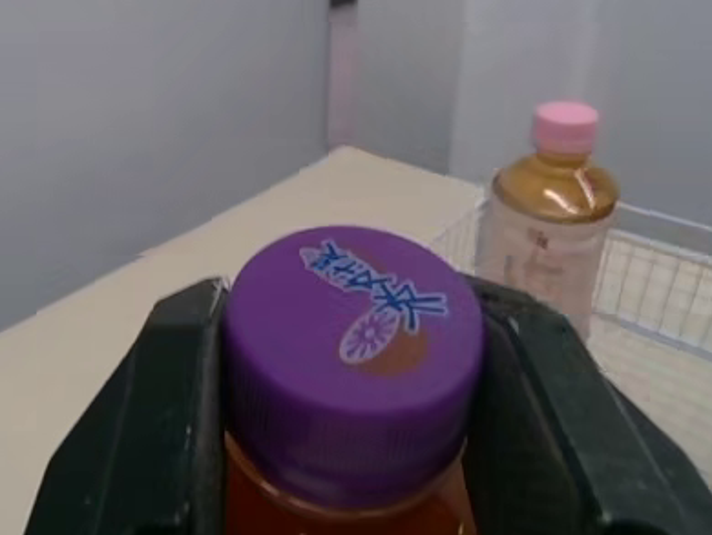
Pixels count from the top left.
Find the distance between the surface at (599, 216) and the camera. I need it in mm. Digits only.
364
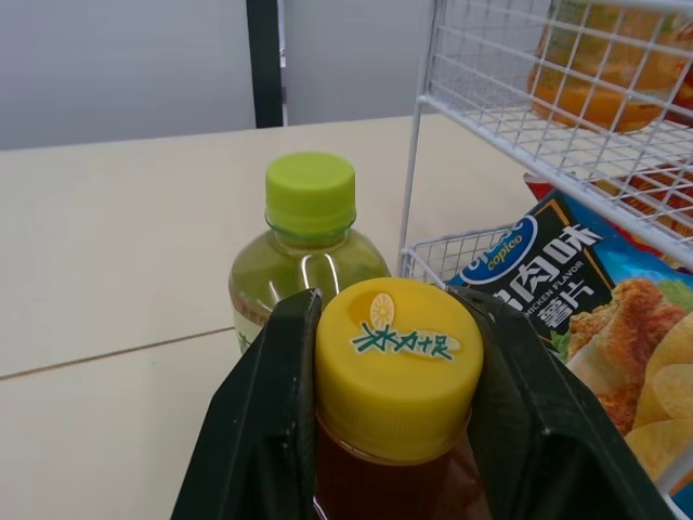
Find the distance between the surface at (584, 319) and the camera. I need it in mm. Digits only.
187
